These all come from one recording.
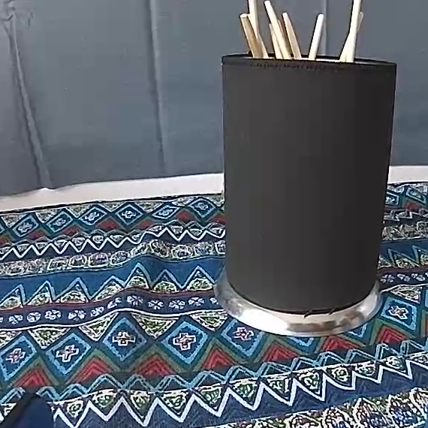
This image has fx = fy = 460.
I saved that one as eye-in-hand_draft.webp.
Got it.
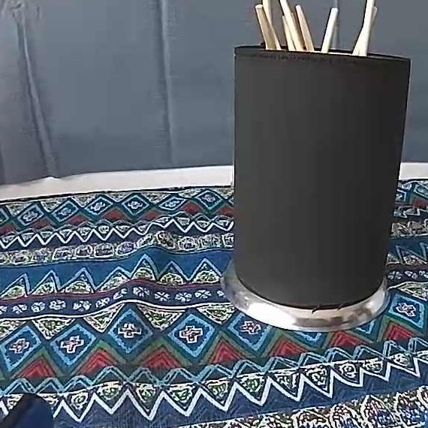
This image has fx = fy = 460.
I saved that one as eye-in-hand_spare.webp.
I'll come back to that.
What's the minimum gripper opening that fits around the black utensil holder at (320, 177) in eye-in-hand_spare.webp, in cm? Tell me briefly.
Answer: Somewhere near 9.7 cm.
